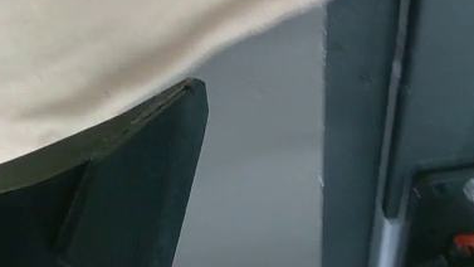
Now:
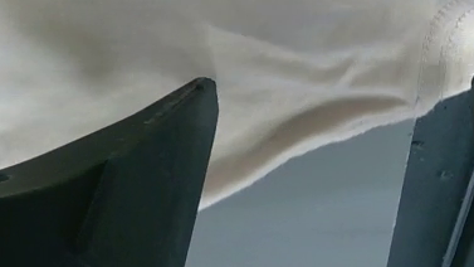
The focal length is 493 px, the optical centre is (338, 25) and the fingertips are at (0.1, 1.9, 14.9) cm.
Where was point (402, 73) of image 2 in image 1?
out of view
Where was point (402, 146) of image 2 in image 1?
[316, 37]
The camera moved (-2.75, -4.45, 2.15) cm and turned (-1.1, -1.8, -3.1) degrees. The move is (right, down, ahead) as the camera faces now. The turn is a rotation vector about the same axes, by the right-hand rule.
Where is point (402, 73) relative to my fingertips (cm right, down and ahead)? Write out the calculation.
In image 1: out of view, so can't triangulate
Depth by eye: about 16.0 cm
Right of the camera = (x - centre x) * depth / focal length = (402 - 338) * 16.0 / 493 = 2.1 cm
Down from the camera = (y - centre y) * depth / focal length = (73 - 25) * 16.0 / 493 = 1.6 cm
From the fingertips = (right, down, depth) - fingertips = (2.1, 1.6, 16.0) - (0.1, 1.9, 14.9) = (2.0, -0.3, 1.1) cm
If I closed now, would that point be between the fingertips? maybe
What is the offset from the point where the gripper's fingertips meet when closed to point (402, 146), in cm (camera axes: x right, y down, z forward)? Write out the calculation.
In image 1: (316, 37)
Lens distortion: small
Corrected for the turn = (316, 37) rotated by (1.1, 1.8, 3.1) degrees = (331, 27)
Shift in y = 27 - 146 = -119 px
Pixels from centre = 27 - 25 = 2 px
Depth = (focal length * move down - pixels from centre * move ahead) / shift = (493 * (-4.45) - 2 * 2.15) / (-119) = (-2193.85 - 4.3) / (-119) = -2198.15 / (-119) = 18.5 cm
Right of the camera = (x - centre x) * depth / focal length = (402 - 338) * 18.5 / 493 = 2.4 cm
Down from the camera = (y - centre y) * depth / focal length = (146 - 25) * 18.5 / 493 = 4.5 cm
From the fingertips = (right, down, depth) - fingertips = (2.4, 4.5, 18.5) - (0.1, 1.9, 14.9) = (2.3, 2.6, 3.6) cm
If I closed now, would that point be between the fingertips? no
